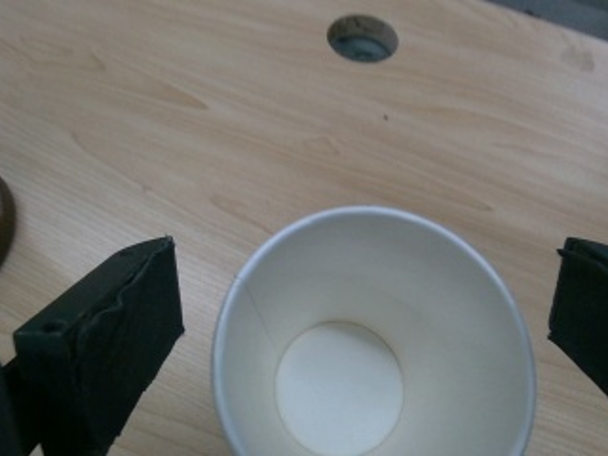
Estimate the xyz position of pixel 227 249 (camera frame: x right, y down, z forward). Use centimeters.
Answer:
(-3.8, 1.1, 20.7)

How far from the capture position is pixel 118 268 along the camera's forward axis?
77 mm

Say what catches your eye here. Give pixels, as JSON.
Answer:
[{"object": "single paper cup", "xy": [373, 333]}]

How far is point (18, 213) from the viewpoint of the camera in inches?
8.36

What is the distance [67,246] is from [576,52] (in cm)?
35.0

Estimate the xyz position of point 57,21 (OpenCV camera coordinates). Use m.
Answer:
(-0.160, -0.134, 0.276)

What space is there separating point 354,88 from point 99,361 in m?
0.23

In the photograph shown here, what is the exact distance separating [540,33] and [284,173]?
22.8 cm

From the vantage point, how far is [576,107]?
26.1 cm

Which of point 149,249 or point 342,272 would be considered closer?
point 149,249

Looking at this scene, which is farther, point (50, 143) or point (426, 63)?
point (426, 63)

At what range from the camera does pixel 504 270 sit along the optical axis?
0.676 feet

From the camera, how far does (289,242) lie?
0.12 metres

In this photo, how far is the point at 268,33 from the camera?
0.915 ft

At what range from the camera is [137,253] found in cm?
8.3

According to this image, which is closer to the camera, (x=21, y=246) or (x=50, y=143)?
(x=21, y=246)

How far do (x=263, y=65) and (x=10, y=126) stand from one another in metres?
0.15

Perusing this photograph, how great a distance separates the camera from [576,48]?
0.29 m
